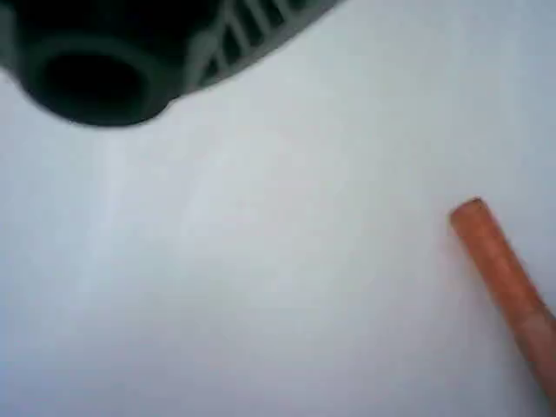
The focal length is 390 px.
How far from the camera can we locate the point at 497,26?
174 millimetres

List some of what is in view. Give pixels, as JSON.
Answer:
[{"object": "short black tube-shaped sleeve", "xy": [96, 79]}]

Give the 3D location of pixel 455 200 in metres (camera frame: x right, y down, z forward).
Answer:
(0.091, -0.001, 0.197)

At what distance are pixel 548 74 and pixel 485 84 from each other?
0.093 feet

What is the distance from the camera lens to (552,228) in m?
0.199

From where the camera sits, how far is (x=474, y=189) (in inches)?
7.68

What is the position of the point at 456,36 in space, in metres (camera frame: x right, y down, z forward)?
(0.082, -0.074, 0.176)

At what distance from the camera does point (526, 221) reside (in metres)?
0.198

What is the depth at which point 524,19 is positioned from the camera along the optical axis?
0.172 meters

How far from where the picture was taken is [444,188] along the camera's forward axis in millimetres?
196

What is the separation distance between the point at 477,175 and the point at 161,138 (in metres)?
0.156

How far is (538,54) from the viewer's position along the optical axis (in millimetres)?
176

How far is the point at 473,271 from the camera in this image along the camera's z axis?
0.681 ft
